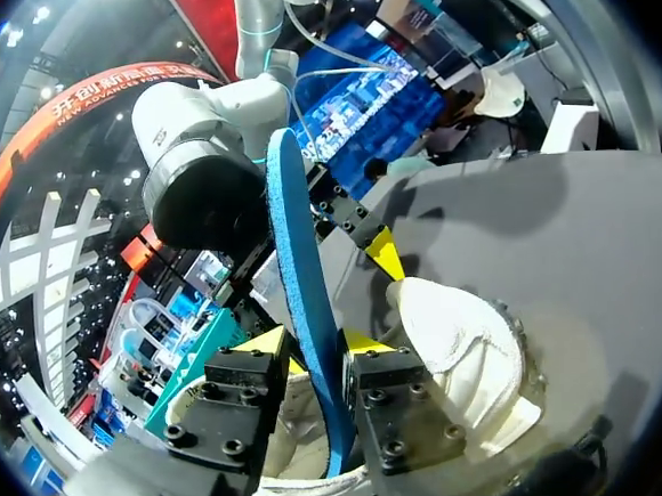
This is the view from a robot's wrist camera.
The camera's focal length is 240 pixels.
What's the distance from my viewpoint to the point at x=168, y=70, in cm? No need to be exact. 298 centimeters.
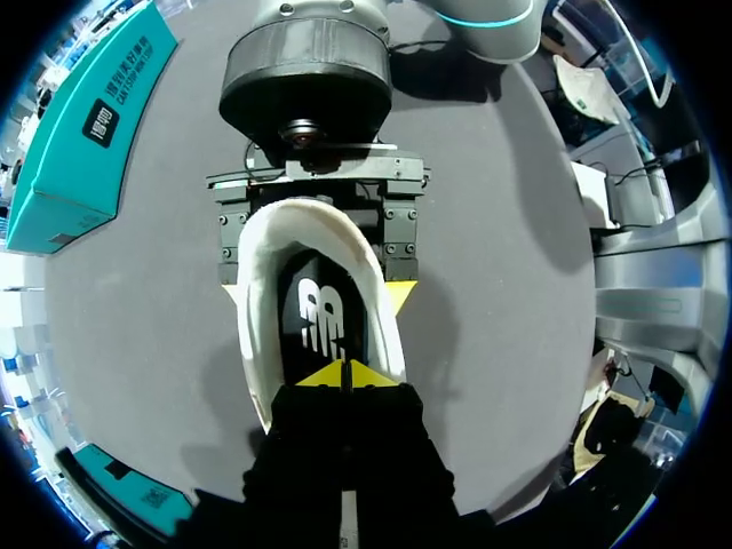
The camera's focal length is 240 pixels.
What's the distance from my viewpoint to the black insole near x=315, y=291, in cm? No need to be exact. 15 centimeters.
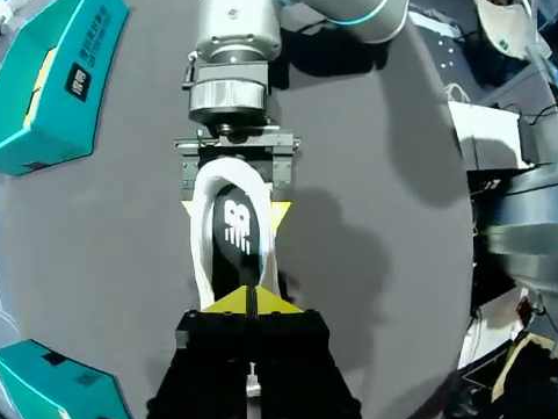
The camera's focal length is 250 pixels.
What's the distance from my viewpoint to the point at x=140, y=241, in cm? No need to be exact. 31 centimeters.
